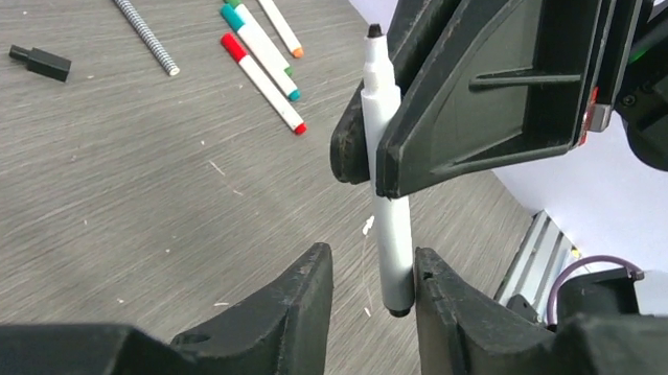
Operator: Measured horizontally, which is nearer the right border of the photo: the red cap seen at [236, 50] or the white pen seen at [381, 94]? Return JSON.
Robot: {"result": "the white pen"}
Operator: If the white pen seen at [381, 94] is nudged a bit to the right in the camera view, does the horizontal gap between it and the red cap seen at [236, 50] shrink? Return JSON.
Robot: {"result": "no"}
